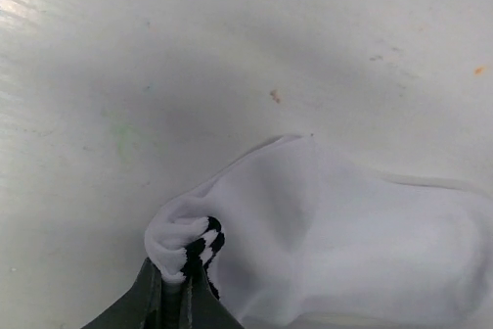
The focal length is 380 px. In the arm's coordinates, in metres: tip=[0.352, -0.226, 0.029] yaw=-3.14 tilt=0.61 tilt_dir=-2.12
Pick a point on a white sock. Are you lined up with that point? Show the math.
White sock: at (327, 237)
Going straight down, the gripper lands at: (166, 249)
Error right in the image ≈ 0.080 m
Error up in the image ≈ -0.004 m
Image right, in the arm's axes = (cos(yaw), sin(yaw)) = (cos(-3.14), sin(-3.14)) = (-1.000, -0.002)
Image up, in the arm's axes = (-sin(yaw), cos(yaw)) = (0.002, -1.000)
Move = error right · image right + error up · image up = 0.080 · (-1.000, -0.002) + (-0.004) · (0.002, -1.000) = (-0.080, 0.004) m
Target = tip + move = (0.352, -0.226) + (-0.080, 0.004) = (0.272, -0.222) m
Distance to move = √((-0.080)² + 0.004²) = 0.080 m
Lined up (within 0.02 m)? 0.080 ≥ 0.02, so no
